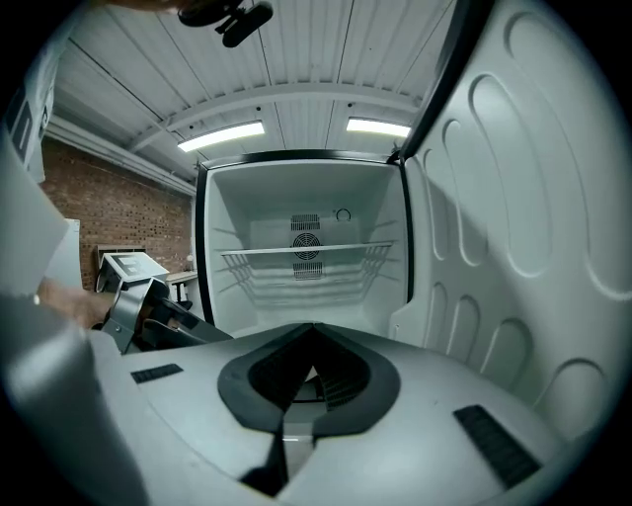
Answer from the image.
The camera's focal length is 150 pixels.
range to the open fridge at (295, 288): 454mm
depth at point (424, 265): 191mm
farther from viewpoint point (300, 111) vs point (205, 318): Point (300, 111)
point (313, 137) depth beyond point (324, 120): 443mm
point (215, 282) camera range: 247mm
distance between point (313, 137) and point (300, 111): 666mm
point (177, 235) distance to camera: 2619mm
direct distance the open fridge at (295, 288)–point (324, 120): 2503mm
